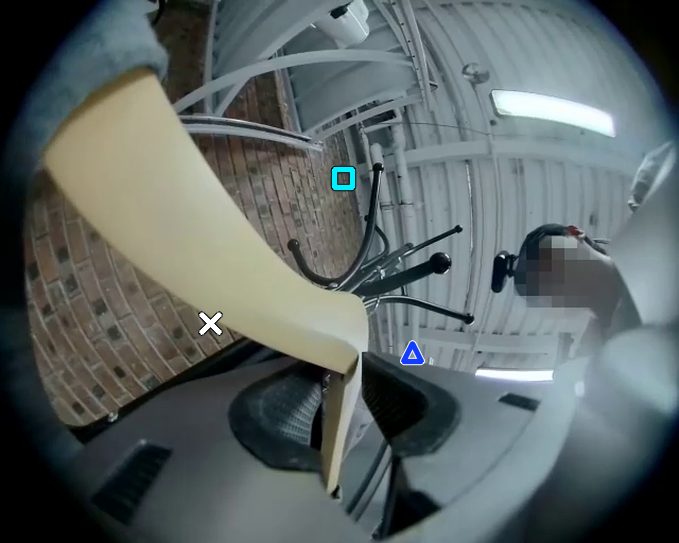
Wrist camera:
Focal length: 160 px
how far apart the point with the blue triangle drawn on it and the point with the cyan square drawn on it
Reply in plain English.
My estimate is 191.8 cm.
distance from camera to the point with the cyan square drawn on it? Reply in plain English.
Its depth is about 111.4 cm.
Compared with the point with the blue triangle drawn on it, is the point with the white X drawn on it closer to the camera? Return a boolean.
true
